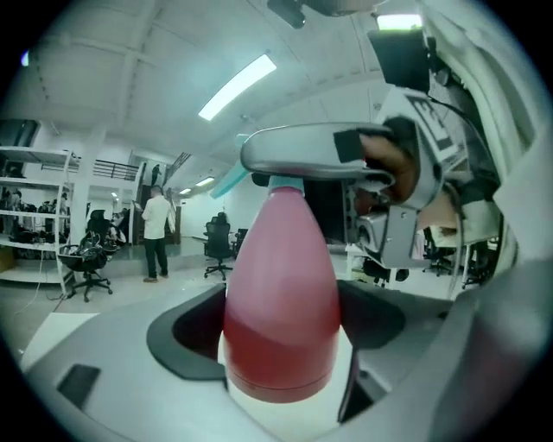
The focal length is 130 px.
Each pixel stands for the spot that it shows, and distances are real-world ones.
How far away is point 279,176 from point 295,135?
1.14 inches

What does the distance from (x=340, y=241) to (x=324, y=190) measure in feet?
0.154

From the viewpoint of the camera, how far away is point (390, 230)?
0.267 feet

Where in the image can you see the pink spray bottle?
(281,285)

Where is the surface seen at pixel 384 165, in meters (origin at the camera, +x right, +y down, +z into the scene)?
(0.083, -0.043, 0.080)

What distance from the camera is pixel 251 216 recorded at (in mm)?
3618

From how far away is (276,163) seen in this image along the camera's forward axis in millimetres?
74

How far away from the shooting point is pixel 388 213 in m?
0.085

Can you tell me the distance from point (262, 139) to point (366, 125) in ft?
0.265

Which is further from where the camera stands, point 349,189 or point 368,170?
point 349,189

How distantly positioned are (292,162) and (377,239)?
0.278 ft

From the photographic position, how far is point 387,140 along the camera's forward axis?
75 mm

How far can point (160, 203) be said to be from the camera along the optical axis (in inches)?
61.62

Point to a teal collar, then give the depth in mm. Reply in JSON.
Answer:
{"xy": [286, 182], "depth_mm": 86}

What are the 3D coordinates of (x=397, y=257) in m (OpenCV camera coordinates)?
(0.090, 0.029, 0.076)

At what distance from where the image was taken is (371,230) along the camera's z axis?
0.287 feet

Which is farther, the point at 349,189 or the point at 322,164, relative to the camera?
the point at 349,189

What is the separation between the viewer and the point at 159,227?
1.598 m
